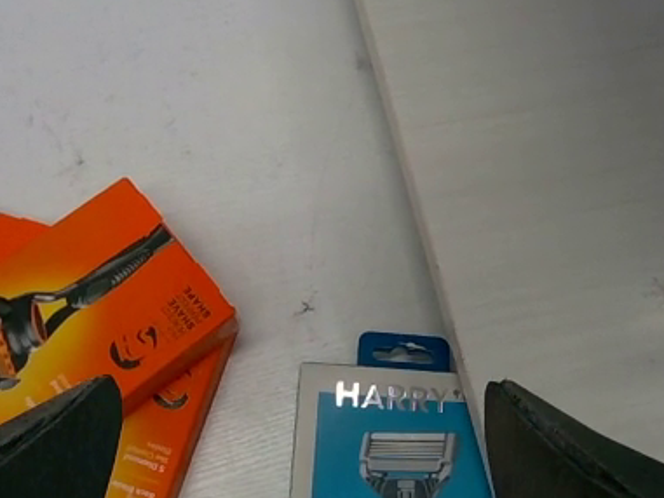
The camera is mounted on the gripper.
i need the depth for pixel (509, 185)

Roughly 36 cm from the viewpoint.

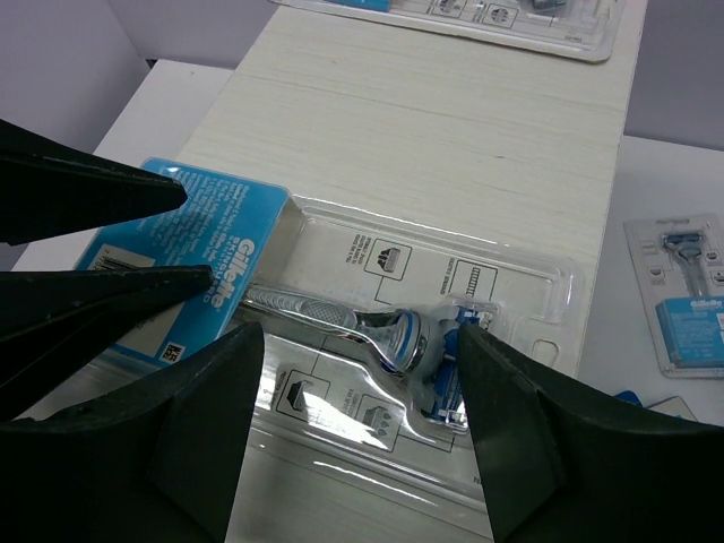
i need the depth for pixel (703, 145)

Roughly 59 cm from the viewpoint.

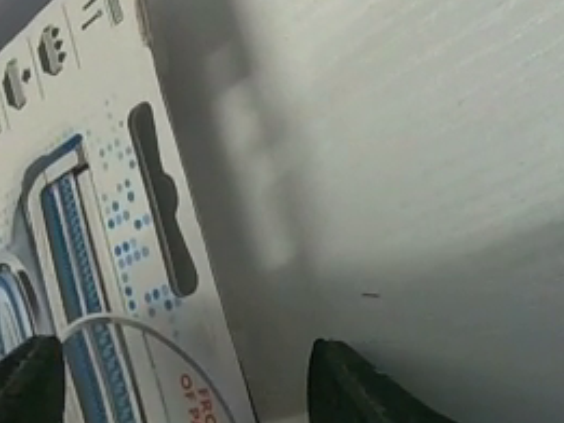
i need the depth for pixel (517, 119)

Roughly 12 cm from the viewpoint.

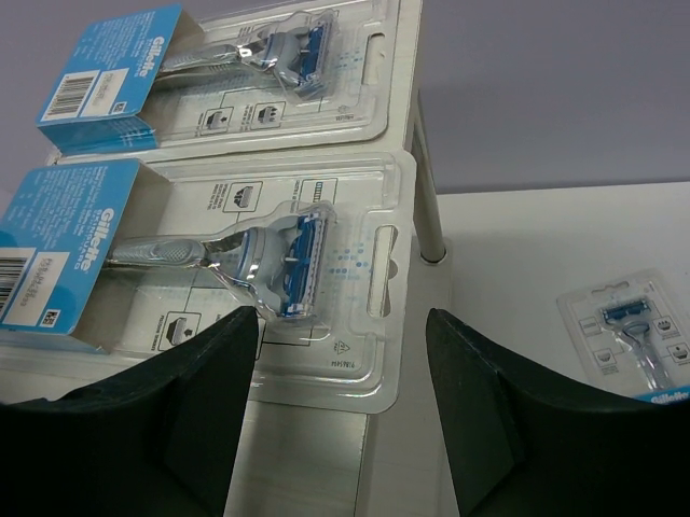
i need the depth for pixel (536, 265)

Roughly 49 cm from the viewpoint.

